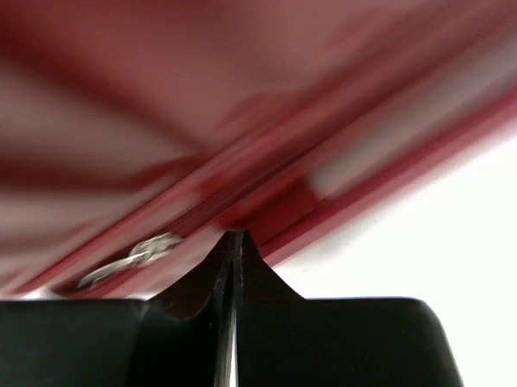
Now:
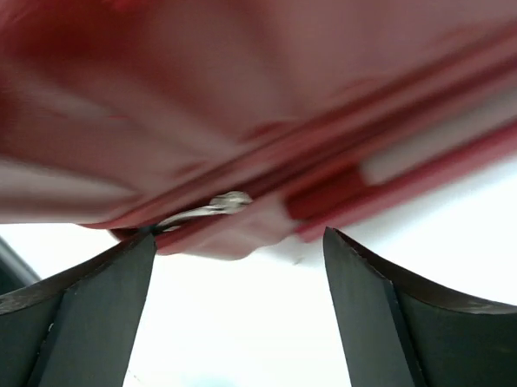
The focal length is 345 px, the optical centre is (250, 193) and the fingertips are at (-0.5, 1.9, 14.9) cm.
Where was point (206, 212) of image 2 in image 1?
[129, 261]
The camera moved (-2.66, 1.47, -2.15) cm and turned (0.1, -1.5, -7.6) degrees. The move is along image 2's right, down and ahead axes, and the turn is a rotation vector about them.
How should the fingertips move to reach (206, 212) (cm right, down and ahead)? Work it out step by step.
In image 1: (129, 261)
Lens distortion: small
With the camera's turn undone = (129, 261) rotated by (-0.1, 1.5, 7.6) degrees = (131, 245)
Parallax in x = 131 − 206 = -75 px
Pixels from centre = 131 − 250 = -119 px
Depth = (focal length × move right − pixels from centre × move ahead) ÷ parallax = (345 × (-2.66) − (-119) × (-2.15)) ÷ (-75) = (-917.7 − 255.85) ÷ (-75) = -1173.55 ÷ (-75) = 15.6 cm
Right of the camera = (x − centre x) × depth ÷ focal length = (206 − 250) × 15.6 ÷ 345 = -2.0 cm
Down from the camera = (y − centre y) × depth ÷ focal length = (212 − 193) × 15.6 ÷ 345 = 0.9 cm
Offset = (right, down, depth) − fingertips = (-2.0, 0.9, 15.6) − (-0.5, 1.9, 14.9) = (-1.5, -1.0, 0.7) cm
Between the fingers? maybe
